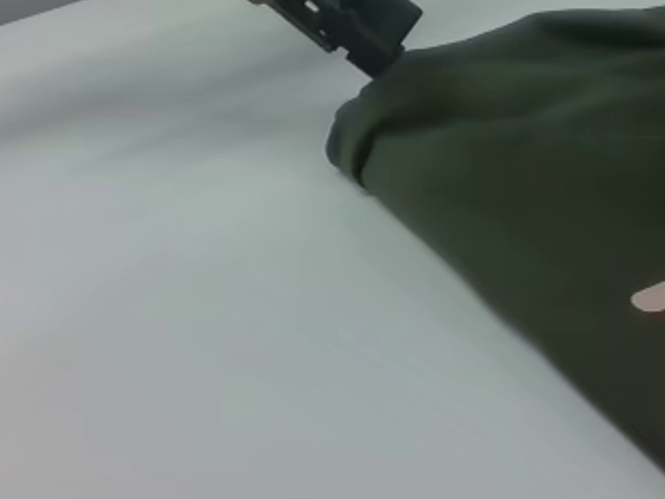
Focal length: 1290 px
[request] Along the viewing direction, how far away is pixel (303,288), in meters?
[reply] About 0.455 meters.
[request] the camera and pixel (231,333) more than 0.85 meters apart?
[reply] No.
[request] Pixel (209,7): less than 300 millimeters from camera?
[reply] No.
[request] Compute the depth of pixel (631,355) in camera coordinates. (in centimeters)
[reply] About 37.7 centimeters.
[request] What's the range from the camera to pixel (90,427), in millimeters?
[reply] About 411 millimeters.
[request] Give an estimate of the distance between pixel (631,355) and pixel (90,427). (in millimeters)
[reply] About 168 millimeters.
